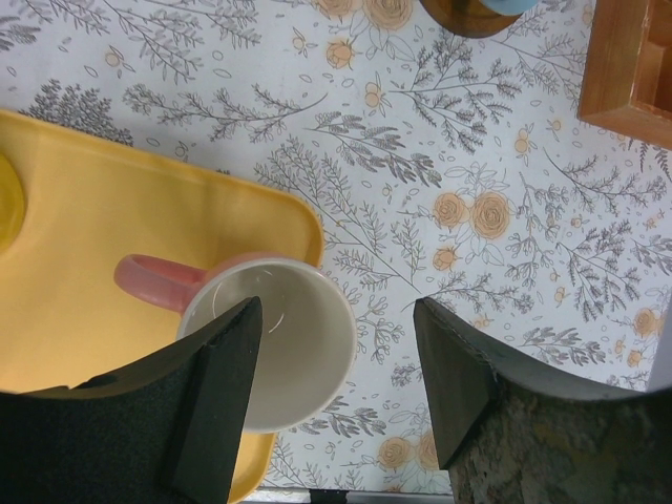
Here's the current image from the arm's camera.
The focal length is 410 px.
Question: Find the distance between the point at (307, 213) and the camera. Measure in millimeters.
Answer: 283 mm.

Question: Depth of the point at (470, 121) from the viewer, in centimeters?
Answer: 32.8 cm.

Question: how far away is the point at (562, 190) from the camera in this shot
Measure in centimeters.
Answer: 36.4 cm.

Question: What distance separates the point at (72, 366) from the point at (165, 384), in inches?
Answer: 8.9 in.

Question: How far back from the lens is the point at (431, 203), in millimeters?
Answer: 323 mm.

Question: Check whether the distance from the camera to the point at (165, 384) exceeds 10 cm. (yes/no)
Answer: No.

